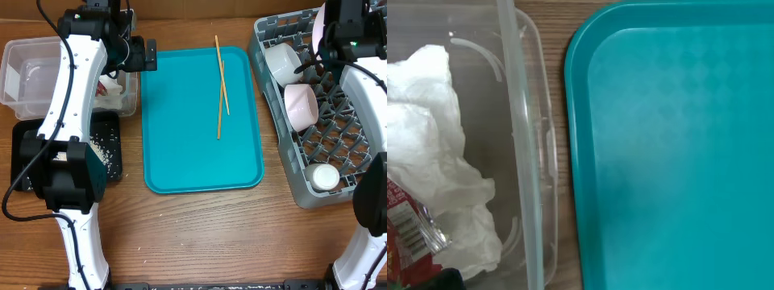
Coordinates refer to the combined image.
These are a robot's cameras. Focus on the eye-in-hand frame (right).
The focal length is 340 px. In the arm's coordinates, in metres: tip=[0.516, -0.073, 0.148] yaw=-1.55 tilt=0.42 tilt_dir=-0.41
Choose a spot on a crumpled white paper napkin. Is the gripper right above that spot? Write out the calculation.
Crumpled white paper napkin: pixel (425, 116)
Spot straight below the gripper: (587, 202)
Error right in the picture ≈ -0.092 m
Error up in the picture ≈ 0.056 m
Picture right, in the arm's axes = (cos(yaw), sin(yaw)) = (cos(-1.55), sin(-1.55)) = (0.021, -1.000)
Picture up, in the arm's axes = (-sin(yaw), cos(yaw)) = (1.000, 0.021)
Move = error right × picture right + error up × picture up = -0.092 × (0.021, -1.000) + 0.056 × (1.000, 0.021) = (0.054, 0.093) m
Target = tip + move = (0.516, -0.073) + (0.054, 0.093) = (0.570, 0.020) m
Distance to move = √(0.054² + 0.093²) = 0.108 m
Lined up (within 0.02 m)? 0.108 ≥ 0.02, so no
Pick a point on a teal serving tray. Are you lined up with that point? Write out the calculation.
Teal serving tray: pixel (710, 168)
Spot straight below the gripper: (587, 202)
Error right in the picture ≈ 0.093 m
Error up in the picture ≈ 0.023 m
Picture right, in the arm's axes = (cos(yaw), sin(yaw)) = (cos(-1.55), sin(-1.55)) = (0.021, -1.000)
Picture up, in the arm's axes = (-sin(yaw), cos(yaw)) = (1.000, 0.021)
Move = error right × picture right + error up × picture up = 0.093 × (0.021, -1.000) + 0.023 × (1.000, 0.021) = (0.025, -0.093) m
Target = tip + move = (0.516, -0.073) + (0.025, -0.093) = (0.541, -0.166) m
Distance to move = √(0.025² + (-0.093)²) = 0.096 m
Lined up (within 0.02 m)? 0.096 ≥ 0.02, so no
